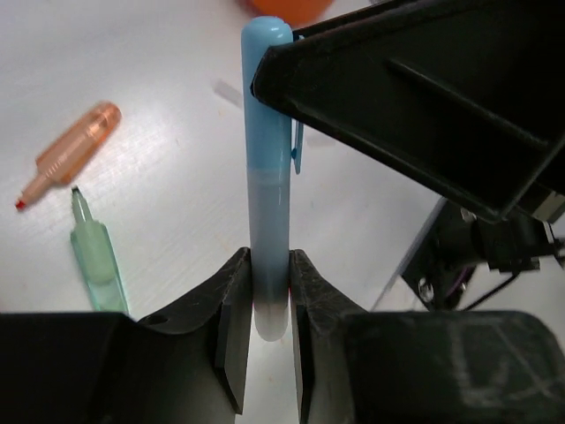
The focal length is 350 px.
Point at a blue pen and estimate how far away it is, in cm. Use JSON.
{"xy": [267, 127], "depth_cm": 10.1}
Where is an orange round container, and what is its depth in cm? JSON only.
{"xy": [295, 17], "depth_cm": 42.7}
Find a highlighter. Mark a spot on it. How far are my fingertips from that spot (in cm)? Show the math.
Where the fingertips would meet: at (271, 254), depth: about 14.9 cm
Highlighter: at (62, 161), depth: about 27.3 cm
Ahead = object depth - fingertip depth = 27.3 - 14.9 = 12.4 cm
Right of the fingertips: about -17.2 cm
Down from the fingertips: about -6.1 cm
Straight-line distance = sqrt(ahead^2 + right^2 + down^2) = sqrt(12.4^2 + (-17.2)^2 + (-6.1)^2) = 22.1 cm
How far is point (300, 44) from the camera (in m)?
0.09
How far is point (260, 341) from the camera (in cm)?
33.4
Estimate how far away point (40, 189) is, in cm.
26.5
